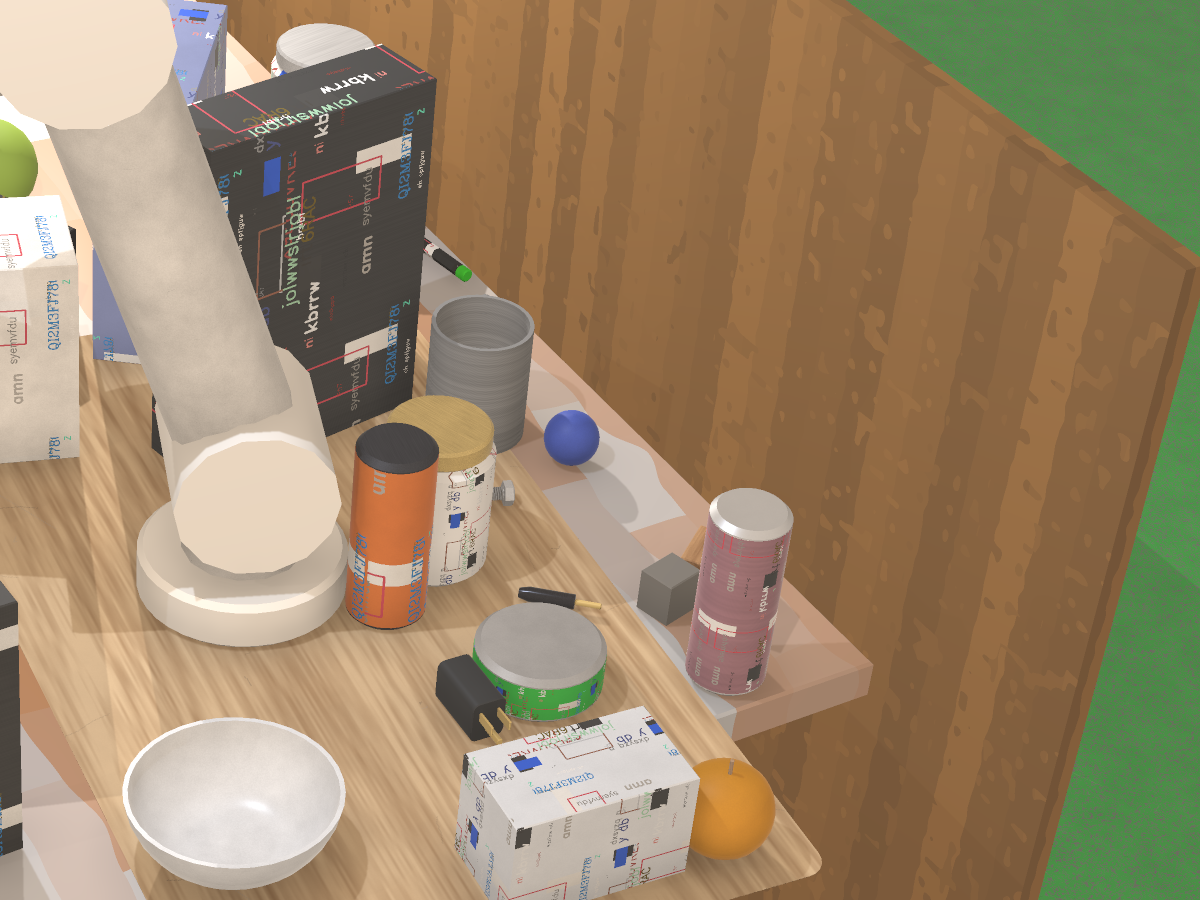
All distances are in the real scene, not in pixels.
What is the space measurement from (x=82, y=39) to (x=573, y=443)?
56.0 cm

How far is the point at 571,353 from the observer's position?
8.155 ft

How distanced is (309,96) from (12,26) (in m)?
0.356

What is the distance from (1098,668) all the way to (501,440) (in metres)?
0.454

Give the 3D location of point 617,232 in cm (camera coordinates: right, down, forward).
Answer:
(1.5, -18.4, 236.8)

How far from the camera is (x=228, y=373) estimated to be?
1.700 m

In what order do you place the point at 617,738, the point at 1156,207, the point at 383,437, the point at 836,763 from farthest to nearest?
the point at 1156,207 > the point at 836,763 > the point at 383,437 > the point at 617,738

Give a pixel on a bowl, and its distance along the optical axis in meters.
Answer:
(233,801), 1.670 meters

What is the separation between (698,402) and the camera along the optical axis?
2.323 meters

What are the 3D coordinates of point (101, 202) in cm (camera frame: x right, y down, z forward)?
(-28.8, -14.3, 161.8)

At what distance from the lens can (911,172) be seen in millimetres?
2002

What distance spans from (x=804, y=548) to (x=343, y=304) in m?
0.492

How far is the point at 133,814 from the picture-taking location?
1.611 m

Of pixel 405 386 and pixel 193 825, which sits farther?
pixel 405 386

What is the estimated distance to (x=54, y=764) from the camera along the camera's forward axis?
1688 millimetres

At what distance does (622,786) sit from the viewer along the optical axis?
161.2cm

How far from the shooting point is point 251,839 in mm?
1647

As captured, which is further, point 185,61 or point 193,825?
point 185,61
